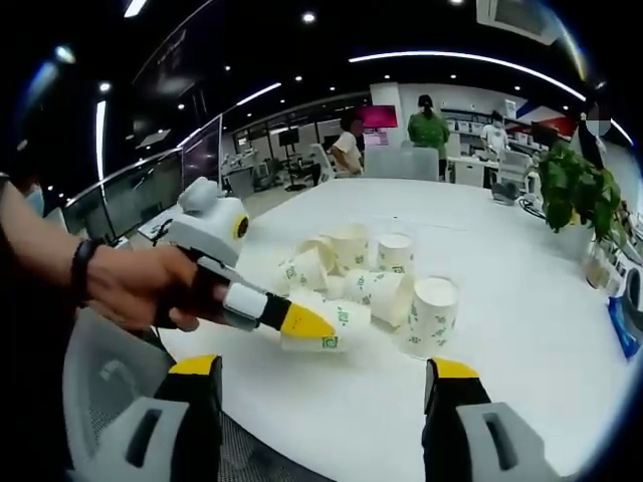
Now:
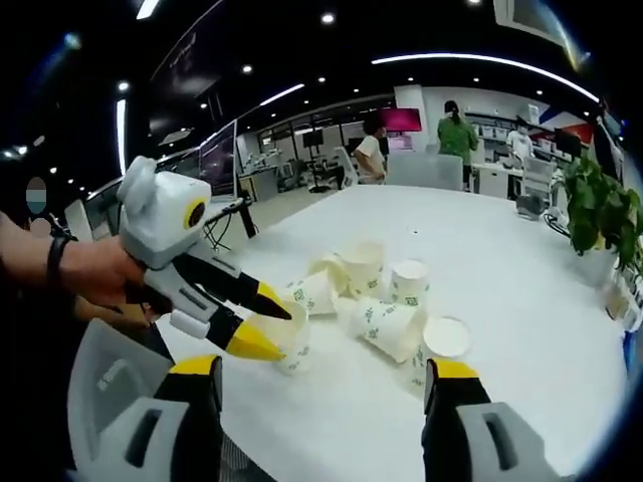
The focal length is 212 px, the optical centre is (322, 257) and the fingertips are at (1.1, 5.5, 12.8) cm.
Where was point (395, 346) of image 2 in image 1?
[388, 312]
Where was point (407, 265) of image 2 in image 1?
[392, 238]
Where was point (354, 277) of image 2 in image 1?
[341, 255]
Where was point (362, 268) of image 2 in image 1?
[349, 244]
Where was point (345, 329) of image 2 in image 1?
[338, 300]
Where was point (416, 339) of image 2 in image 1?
[407, 303]
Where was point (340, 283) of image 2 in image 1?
[328, 262]
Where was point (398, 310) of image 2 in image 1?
[387, 277]
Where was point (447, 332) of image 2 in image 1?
[436, 289]
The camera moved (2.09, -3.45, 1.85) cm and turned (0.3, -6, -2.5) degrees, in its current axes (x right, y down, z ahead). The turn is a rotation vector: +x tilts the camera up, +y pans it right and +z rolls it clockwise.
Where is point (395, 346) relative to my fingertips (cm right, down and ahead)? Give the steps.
Match in image 1: (388, 312)
Lens distortion: too large to triangulate
Depth ≈ 22.1 cm
Right of the camera ≈ 8.5 cm
Down from the camera ≈ 10.4 cm
Offset = (right, down, depth) - fingertips = (8.5, 10.4, 22.1) - (1.1, 5.5, 12.8) = (7.4, 4.9, 9.3) cm
Would closing now pinch that exact spot? no
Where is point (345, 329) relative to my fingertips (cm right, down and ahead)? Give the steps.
Match in image 1: (338, 300)
Lens distortion: too large to triangulate
Depth ≈ 31.0 cm
Right of the camera ≈ 3.5 cm
Down from the camera ≈ 11.1 cm
Offset = (right, down, depth) - fingertips = (3.5, 11.1, 31.0) - (1.1, 5.5, 12.8) = (2.4, 5.6, 18.2) cm
Would closing now pinch that exact spot? no
